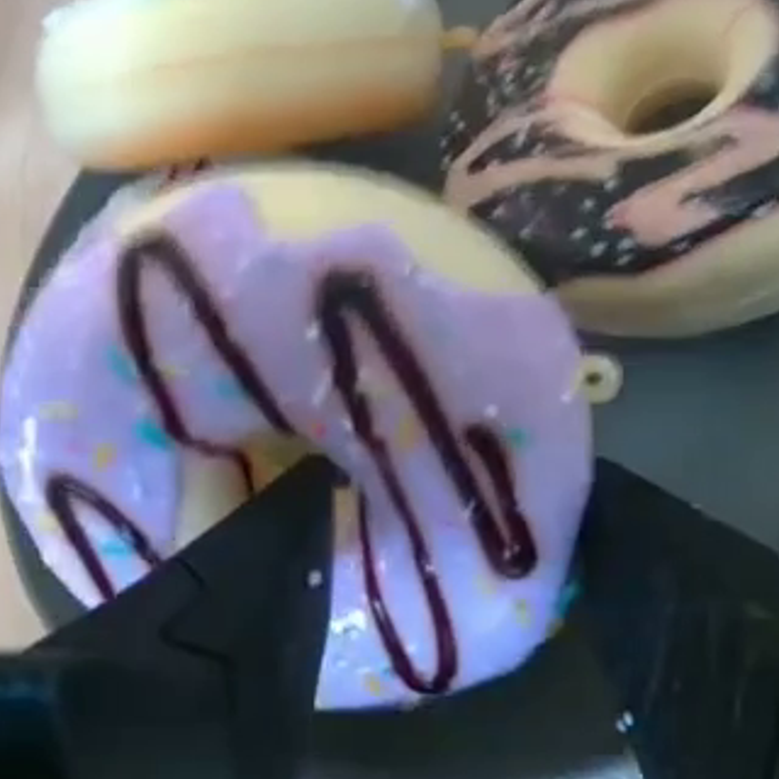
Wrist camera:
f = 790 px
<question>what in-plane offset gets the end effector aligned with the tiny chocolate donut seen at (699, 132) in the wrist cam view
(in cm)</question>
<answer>3.5 to the right, 4.8 up</answer>
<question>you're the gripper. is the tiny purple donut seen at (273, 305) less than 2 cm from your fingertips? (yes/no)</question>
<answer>No.</answer>
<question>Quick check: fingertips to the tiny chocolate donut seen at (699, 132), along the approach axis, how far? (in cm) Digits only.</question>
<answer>2.6</answer>
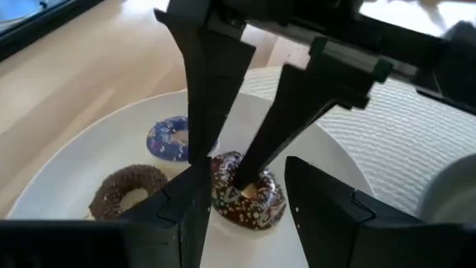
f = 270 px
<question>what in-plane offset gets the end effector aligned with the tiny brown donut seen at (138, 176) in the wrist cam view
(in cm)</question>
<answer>5.9 to the left, 2.2 down</answer>
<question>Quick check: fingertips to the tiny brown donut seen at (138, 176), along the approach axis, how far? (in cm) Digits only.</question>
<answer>3.1</answer>
